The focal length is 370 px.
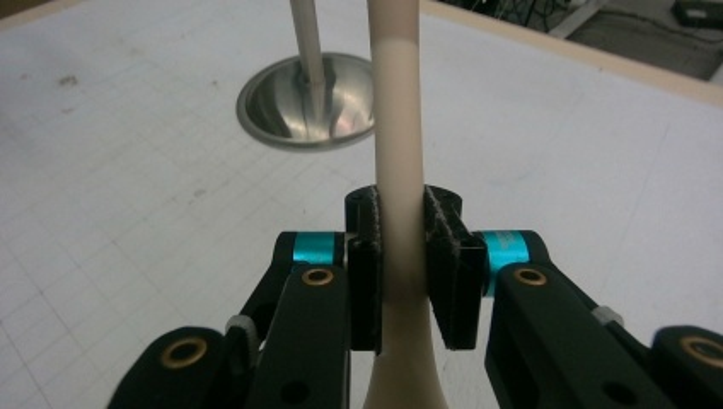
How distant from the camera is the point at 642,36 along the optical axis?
159.4cm

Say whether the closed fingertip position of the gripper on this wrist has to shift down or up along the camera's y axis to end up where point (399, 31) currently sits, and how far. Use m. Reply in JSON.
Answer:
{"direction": "up", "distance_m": 0.049}

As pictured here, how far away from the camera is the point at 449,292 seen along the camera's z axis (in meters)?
0.079

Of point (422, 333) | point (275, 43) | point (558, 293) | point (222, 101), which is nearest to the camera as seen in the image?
point (558, 293)

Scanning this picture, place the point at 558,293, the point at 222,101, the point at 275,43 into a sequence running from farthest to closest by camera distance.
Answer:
the point at 275,43 → the point at 222,101 → the point at 558,293

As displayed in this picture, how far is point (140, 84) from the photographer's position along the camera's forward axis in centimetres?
37.1

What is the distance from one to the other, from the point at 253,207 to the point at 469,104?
20.7cm

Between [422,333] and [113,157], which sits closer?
[422,333]

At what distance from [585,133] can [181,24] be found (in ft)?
1.506

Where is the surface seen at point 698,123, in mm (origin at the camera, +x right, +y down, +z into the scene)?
(280, -67, 306)

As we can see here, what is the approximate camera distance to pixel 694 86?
1.115 ft

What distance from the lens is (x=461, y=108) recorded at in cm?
32.9

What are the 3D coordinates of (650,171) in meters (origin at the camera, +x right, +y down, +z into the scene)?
(0.217, -0.024, 0.276)

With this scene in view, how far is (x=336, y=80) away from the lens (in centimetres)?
35.2

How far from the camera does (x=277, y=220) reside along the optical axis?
260 millimetres

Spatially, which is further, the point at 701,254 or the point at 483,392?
the point at 701,254

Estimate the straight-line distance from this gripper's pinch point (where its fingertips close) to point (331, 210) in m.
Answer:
0.153

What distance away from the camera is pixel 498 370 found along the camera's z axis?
0.230ft

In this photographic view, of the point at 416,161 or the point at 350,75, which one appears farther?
the point at 350,75

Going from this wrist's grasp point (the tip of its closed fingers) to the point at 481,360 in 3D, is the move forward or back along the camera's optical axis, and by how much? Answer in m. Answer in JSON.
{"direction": "forward", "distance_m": 0.085}

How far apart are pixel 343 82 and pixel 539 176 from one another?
0.629ft

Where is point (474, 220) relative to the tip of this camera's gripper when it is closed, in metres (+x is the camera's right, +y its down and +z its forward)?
(0.069, 0.005, 0.141)

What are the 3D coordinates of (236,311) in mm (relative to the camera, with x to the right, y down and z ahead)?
(-74, 64, 219)

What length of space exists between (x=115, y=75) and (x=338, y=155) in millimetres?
271

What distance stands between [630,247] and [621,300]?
0.134ft

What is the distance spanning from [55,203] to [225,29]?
0.890 feet

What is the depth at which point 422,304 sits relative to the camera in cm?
9.7
